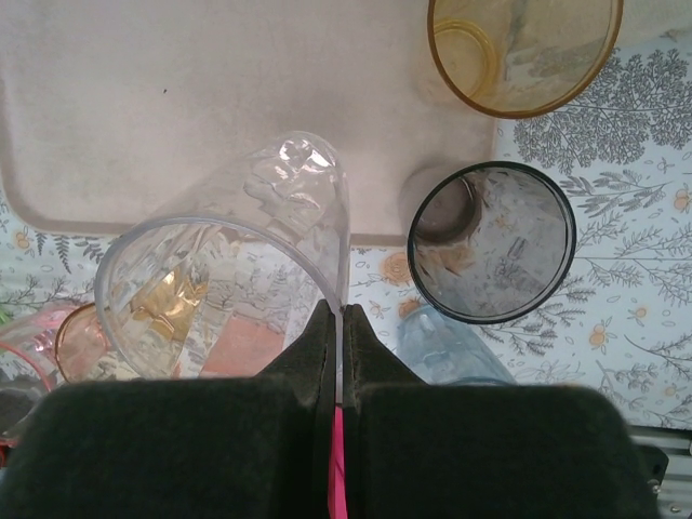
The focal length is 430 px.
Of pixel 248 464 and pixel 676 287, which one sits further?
pixel 676 287

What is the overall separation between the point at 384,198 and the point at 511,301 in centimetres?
14.6

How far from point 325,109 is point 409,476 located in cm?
31.9

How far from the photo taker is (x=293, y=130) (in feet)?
1.072

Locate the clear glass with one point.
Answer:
[226, 270]

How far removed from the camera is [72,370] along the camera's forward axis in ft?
0.961

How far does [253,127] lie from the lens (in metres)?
0.326

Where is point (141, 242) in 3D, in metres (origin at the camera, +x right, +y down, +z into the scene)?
(-0.071, -0.005, 0.146)

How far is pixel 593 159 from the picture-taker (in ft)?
1.098

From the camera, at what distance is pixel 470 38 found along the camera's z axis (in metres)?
0.305

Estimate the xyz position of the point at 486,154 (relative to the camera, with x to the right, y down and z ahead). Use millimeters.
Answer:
(107, -81, 331)

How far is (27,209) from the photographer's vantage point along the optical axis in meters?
0.345

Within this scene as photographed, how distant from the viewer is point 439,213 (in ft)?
1.121

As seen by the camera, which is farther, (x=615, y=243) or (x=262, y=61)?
(x=615, y=243)

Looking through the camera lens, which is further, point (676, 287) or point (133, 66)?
point (676, 287)

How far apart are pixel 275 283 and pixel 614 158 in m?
0.292

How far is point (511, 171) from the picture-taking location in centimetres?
20.5

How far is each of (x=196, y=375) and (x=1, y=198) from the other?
300 mm
